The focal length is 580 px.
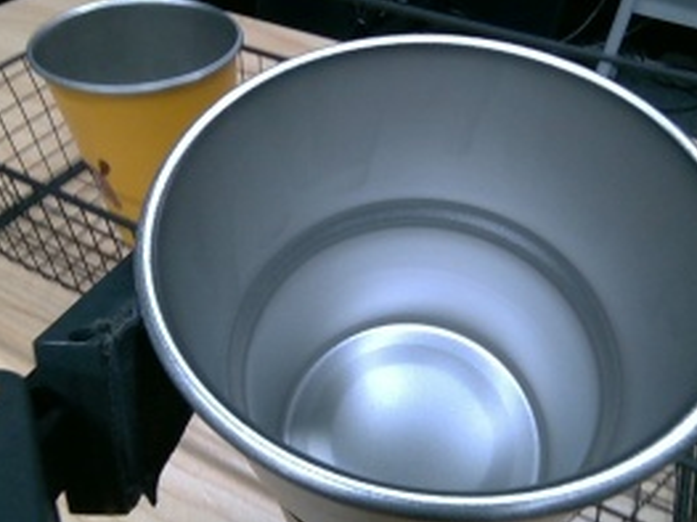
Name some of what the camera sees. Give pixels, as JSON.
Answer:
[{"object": "cup", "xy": [438, 366]}]

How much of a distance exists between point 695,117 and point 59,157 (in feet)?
5.70

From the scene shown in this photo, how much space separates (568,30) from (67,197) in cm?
189.3

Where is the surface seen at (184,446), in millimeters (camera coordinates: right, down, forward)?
(-66, 75, 238)

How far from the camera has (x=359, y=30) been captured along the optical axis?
1.63 metres

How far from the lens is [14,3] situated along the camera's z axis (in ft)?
1.74

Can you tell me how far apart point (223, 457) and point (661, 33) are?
82.23 inches

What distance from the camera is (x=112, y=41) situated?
0.900 ft

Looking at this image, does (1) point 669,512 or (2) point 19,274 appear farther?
(2) point 19,274

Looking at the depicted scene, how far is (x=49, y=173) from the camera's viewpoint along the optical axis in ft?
1.17

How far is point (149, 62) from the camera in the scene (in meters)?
0.29

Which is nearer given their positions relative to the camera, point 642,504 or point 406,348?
point 406,348

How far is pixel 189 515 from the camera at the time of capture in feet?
0.72

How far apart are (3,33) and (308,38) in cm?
25.4

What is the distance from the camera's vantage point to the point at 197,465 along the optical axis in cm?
23.2

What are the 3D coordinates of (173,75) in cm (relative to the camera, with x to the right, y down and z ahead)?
(-8.9, -9.5, 29.4)

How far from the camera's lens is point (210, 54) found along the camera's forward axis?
27.9 cm

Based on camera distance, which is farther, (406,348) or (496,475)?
(406,348)
